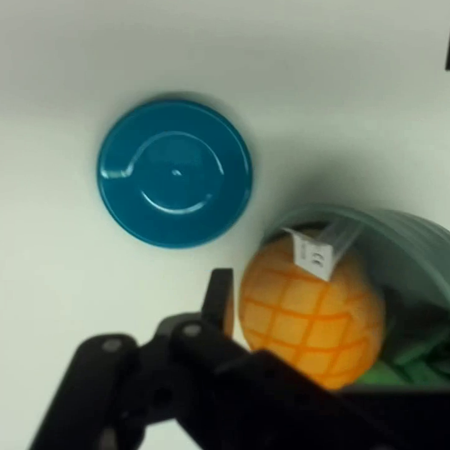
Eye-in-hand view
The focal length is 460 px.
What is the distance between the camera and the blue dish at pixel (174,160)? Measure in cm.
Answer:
Around 29.0 centimeters.
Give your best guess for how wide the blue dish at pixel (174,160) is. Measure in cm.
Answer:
I'd put it at 9.5 centimeters.
